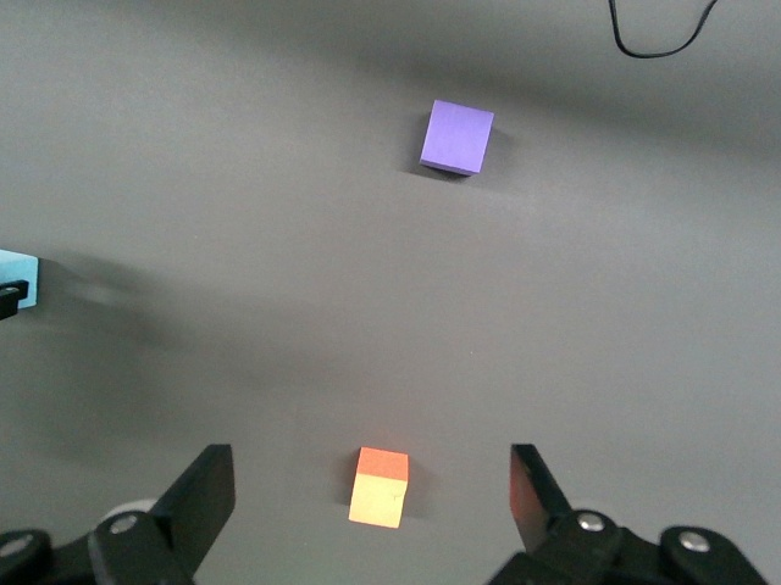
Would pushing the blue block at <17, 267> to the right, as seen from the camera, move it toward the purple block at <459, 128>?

yes

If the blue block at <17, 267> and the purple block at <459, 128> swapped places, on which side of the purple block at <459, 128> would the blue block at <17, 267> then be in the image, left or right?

right

